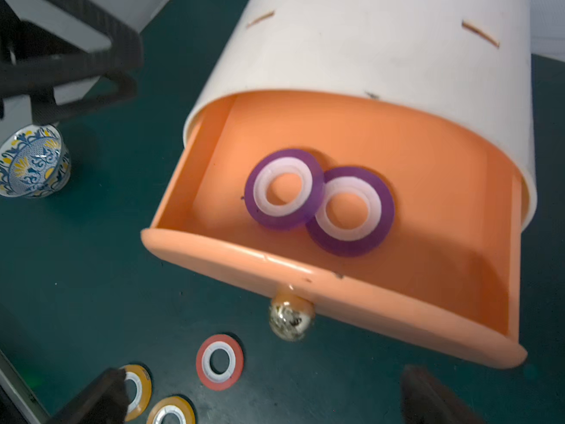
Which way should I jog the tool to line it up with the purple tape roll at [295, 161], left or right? right
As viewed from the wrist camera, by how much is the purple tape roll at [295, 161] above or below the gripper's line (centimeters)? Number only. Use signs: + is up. 3.8
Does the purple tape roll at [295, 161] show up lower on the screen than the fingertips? no
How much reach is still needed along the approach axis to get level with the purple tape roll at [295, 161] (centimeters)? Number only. 12.4
